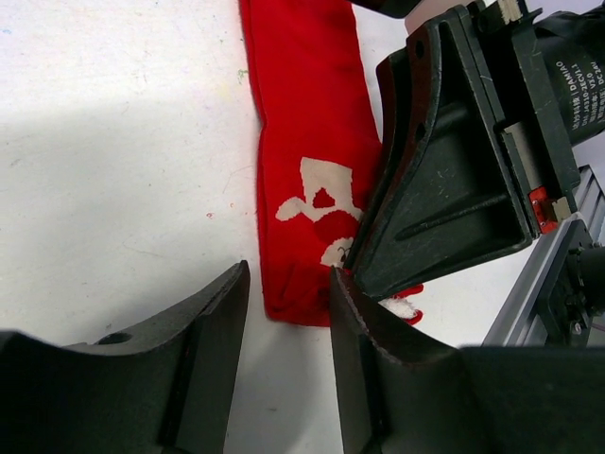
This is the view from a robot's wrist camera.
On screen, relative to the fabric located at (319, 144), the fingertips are lower.
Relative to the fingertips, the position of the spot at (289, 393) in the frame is lower.
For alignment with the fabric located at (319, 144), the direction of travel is right.
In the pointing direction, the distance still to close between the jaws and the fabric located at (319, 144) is 7.6 cm.
